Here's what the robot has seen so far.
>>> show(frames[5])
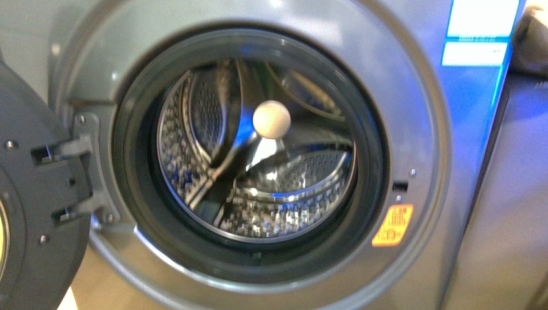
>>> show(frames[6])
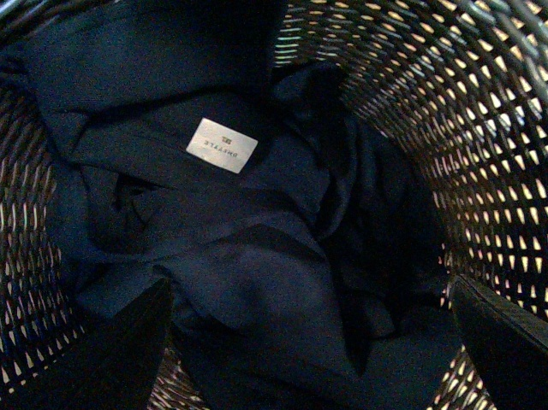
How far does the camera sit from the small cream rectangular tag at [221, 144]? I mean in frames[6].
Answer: Approx. 20.9 centimeters.
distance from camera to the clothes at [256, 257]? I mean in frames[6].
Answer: Approx. 20.3 centimeters.
